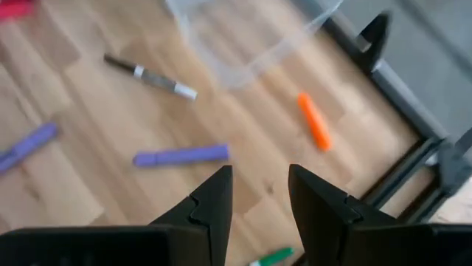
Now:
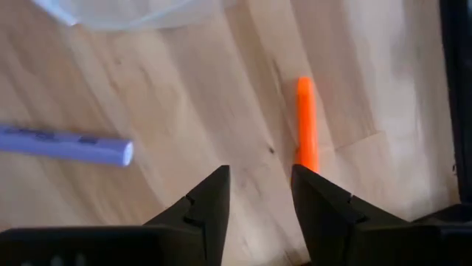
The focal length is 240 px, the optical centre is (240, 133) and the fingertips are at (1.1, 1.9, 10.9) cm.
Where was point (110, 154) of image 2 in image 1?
[218, 152]
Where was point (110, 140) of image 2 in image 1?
[217, 146]
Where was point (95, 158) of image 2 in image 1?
[212, 154]
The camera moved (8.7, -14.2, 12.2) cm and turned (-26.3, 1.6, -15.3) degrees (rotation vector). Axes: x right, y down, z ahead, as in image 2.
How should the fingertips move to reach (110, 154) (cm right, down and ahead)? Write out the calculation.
Match in image 1: (218, 152)
Lens distortion: small
With the camera's turn undone = (218, 152) rotated by (26.3, -1.6, 15.3) degrees = (220, 30)
Parallax in y = 30 - 154 = -124 px
Pixels from centre = 30 - 133 = -103 px
Depth = (focal length * move down - pixels from centre * move ahead) / parallax = (240 * (-14.2) - (-103) * 12.2) / (-124) = (-3408 - (-1256.6)) / (-124) = -2151.4 / (-124) = 17.4 cm
Right of the camera ≈ -9.6 cm
Down from the camera ≈ 1.6 cm
Offset = (right, down, depth) - fingertips = (-9.6, 1.6, 17.4) - (1.1, 1.9, 10.9) = (-10.7, -0.3, 6.5) cm
Between the fingers? no
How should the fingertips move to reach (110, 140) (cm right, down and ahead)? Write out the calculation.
Match in image 1: (217, 146)
Lens distortion: small
With the camera's turn undone = (217, 146) rotated by (26.3, -1.6, 15.3) degrees = (221, 23)
Parallax in y = 23 - 140 = -117 px
Pixels from centre = 23 - 133 = -110 px
Depth = (focal length * move down - pixels from centre * move ahead) / parallax = (240 * (-14.2) - (-110) * 12.2) / (-117) = (-3408 - (-1342)) / (-117) = -2066 / (-117) = 17.7 cm
Right of the camera = (x - centre x) * depth / focal length = (110 - 240) * 17.7 / 240 = -9.6 cm
Down from the camera = (y - centre y) * depth / focal length = (140 - 133) * 17.7 / 240 = 0.5 cm
Offset = (right, down, depth) - fingertips = (-9.6, 0.5, 17.7) - (1.1, 1.9, 10.9) = (-10.7, -1.4, 6.8) cm
Between the fingers? no
